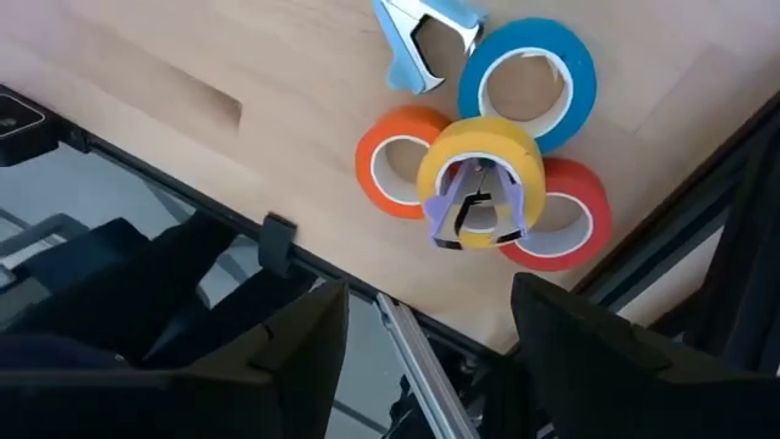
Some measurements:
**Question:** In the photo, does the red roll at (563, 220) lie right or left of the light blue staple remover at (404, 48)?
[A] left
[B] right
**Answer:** B

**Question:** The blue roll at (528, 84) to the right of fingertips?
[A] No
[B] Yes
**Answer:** B

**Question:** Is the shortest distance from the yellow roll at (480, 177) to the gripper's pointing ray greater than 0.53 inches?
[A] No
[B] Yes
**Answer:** B

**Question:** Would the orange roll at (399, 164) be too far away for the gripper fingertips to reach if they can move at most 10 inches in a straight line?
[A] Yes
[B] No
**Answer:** B

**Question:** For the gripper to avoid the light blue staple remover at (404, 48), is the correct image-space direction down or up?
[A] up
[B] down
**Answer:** B

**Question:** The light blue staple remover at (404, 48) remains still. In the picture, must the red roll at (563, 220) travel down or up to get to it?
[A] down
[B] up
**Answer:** B

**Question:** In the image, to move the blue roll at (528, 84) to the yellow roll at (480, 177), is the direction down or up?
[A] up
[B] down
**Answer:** B

